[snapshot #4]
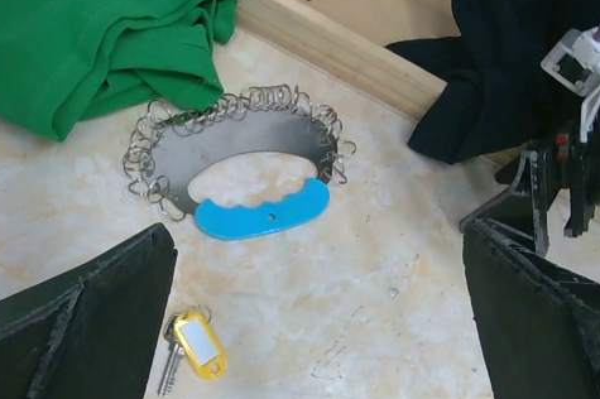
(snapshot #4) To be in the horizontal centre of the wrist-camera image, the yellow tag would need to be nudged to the right.
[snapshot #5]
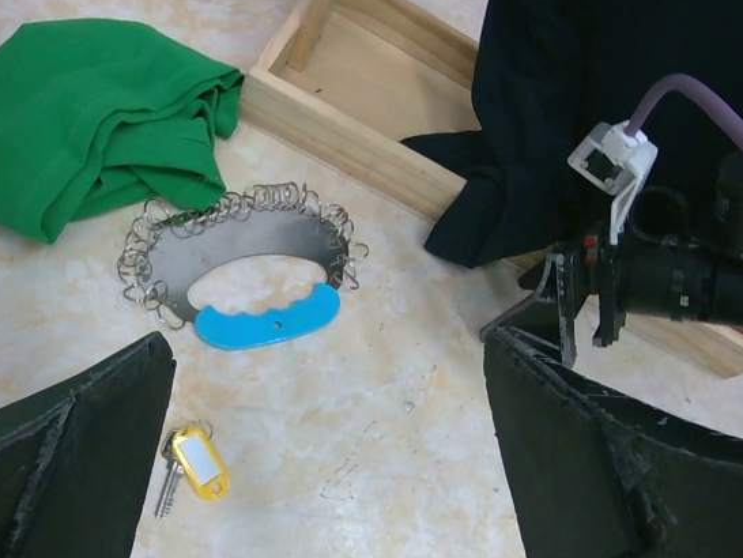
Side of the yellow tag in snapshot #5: left.
